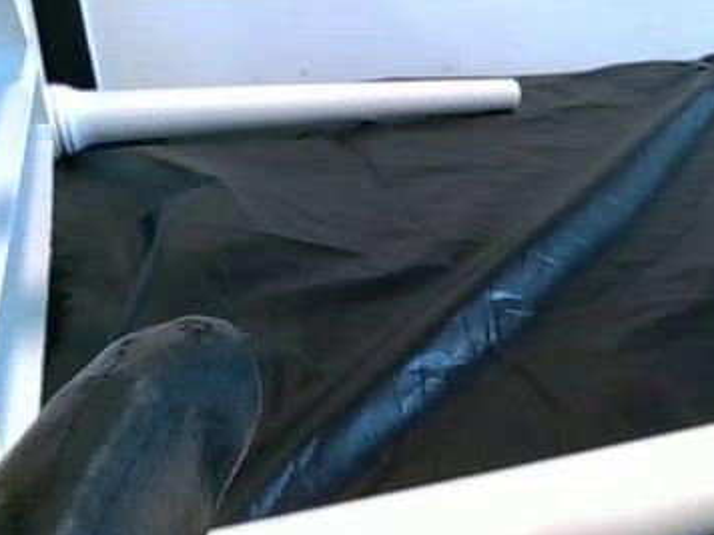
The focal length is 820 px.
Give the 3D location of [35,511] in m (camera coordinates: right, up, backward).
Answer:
(-0.024, -0.018, -0.062)

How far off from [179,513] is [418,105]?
0.624 m

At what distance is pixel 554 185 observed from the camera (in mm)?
519

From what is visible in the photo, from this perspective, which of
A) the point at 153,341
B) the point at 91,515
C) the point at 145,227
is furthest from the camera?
the point at 145,227

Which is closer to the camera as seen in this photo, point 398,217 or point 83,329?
point 83,329

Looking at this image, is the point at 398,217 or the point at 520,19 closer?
the point at 398,217

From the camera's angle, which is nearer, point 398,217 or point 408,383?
point 408,383

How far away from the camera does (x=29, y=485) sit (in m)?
0.064

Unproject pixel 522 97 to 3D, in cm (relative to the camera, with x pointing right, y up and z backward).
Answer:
(15.2, 15.5, -73.9)

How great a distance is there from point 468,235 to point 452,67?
43.6 centimetres

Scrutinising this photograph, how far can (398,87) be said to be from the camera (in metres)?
0.672

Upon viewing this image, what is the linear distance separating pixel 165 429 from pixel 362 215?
0.408 metres

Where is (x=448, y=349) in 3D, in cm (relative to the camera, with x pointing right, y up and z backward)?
(3.9, -3.5, -34.1)

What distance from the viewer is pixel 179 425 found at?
7.8cm

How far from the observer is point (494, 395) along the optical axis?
0.312m

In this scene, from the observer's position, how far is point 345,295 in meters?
0.386

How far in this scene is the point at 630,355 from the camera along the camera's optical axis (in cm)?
33.6

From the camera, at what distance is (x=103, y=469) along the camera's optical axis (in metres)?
0.066

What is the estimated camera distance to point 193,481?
0.265ft

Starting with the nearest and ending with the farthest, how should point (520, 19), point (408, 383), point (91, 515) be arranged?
1. point (91, 515)
2. point (408, 383)
3. point (520, 19)

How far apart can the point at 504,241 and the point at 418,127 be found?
0.244 meters

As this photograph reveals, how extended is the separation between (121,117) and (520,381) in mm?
396
